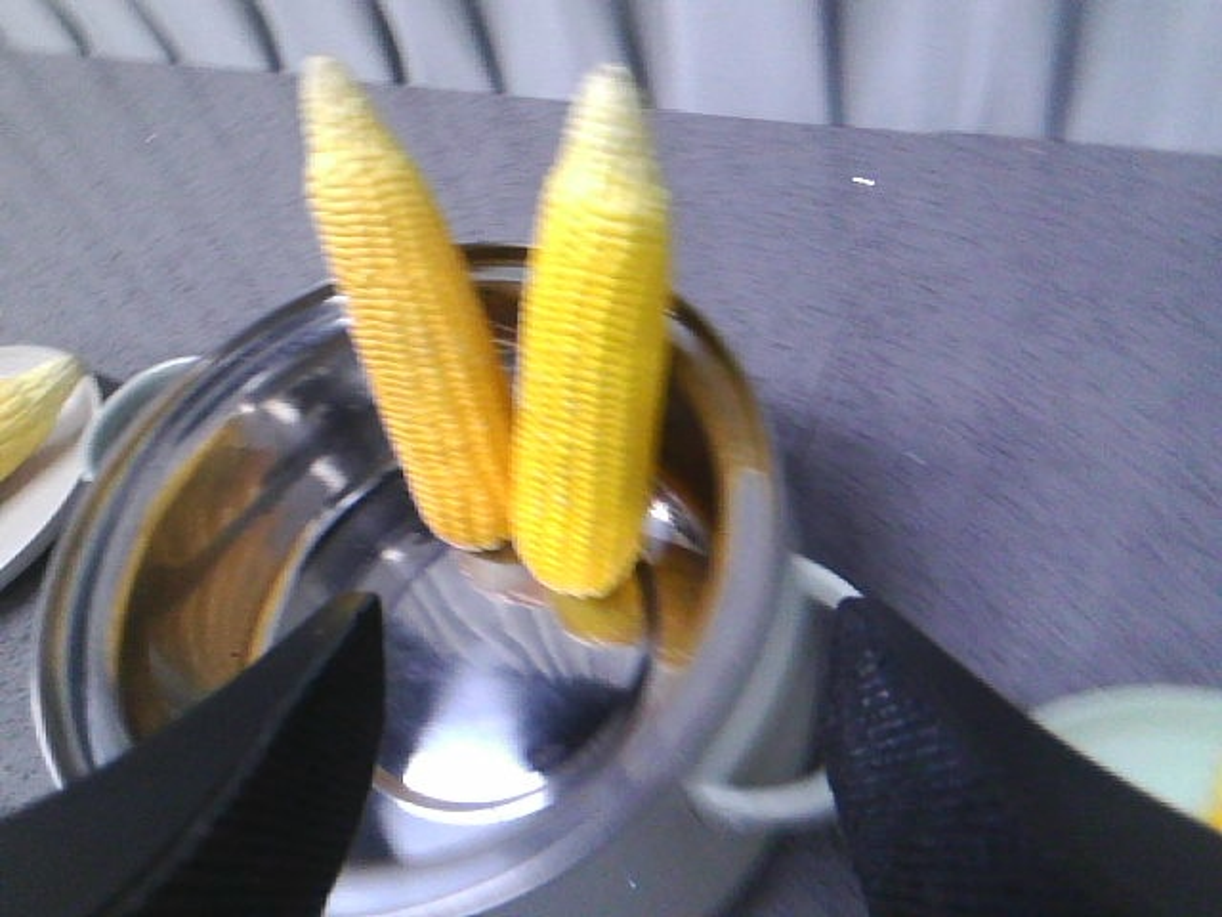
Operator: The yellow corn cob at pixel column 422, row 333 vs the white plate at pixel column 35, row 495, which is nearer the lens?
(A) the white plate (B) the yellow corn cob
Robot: B
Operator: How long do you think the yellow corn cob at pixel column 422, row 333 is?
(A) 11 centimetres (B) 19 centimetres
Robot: B
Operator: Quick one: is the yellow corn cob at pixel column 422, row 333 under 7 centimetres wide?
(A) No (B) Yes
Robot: B
